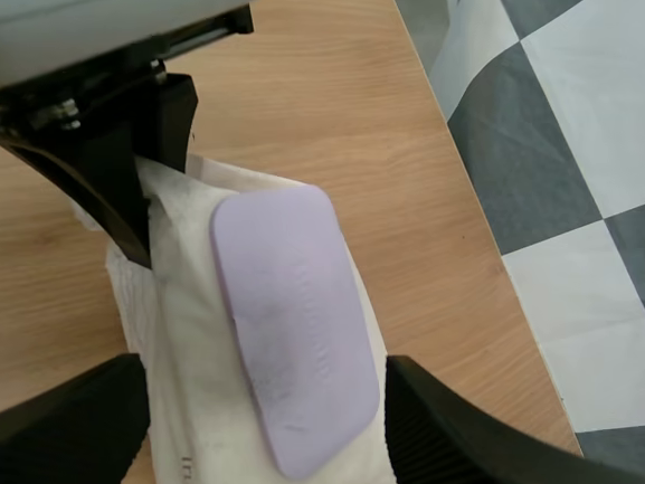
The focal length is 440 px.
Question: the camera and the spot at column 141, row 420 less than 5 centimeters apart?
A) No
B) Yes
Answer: A)

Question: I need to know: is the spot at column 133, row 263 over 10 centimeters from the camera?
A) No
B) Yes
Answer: B)

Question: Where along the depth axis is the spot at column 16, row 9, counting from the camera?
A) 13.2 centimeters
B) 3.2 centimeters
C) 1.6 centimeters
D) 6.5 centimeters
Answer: D)

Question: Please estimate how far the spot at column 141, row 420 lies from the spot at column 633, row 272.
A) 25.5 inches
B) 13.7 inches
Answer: B)

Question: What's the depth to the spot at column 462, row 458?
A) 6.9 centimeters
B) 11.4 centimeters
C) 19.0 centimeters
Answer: A)

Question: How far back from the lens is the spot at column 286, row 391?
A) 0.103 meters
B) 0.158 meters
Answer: B)

